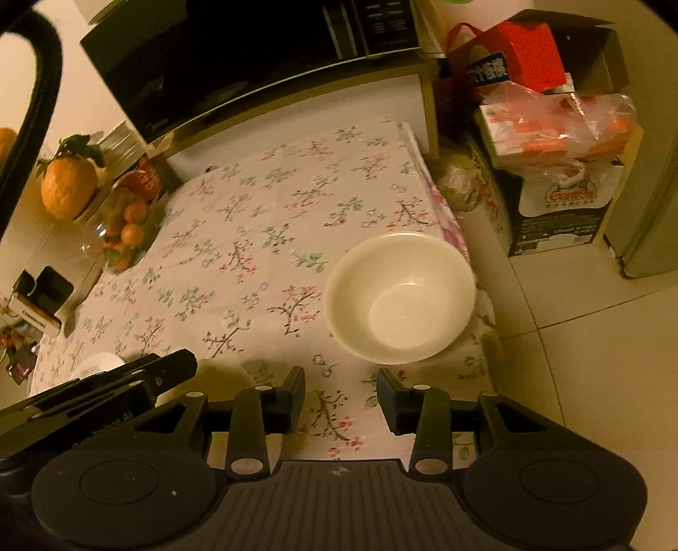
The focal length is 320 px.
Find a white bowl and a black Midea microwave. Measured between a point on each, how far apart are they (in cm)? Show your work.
White bowl: at (401, 293), depth ≈ 27.2 cm
Black Midea microwave: at (170, 60), depth ≈ 28.3 cm
Difference in the image plane ≈ 42.4 cm
Depth difference = 28.3 − 27.2 = 1.1 cm
Total distance = √(difference in the image plane² + depth difference²) = √(42.4² + 1.1²) = 42.4 cm
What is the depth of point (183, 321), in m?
0.327
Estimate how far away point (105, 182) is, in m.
0.354
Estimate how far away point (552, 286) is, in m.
0.541
